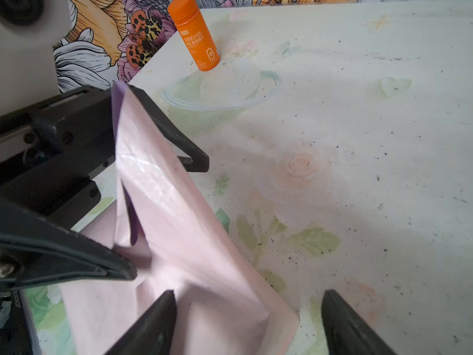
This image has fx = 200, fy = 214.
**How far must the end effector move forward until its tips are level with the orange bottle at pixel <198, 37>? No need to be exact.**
The orange bottle at pixel <198, 37>: 39 centimetres.

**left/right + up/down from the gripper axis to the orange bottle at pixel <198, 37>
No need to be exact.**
Move the gripper 9 centimetres to the left and 16 centimetres up.

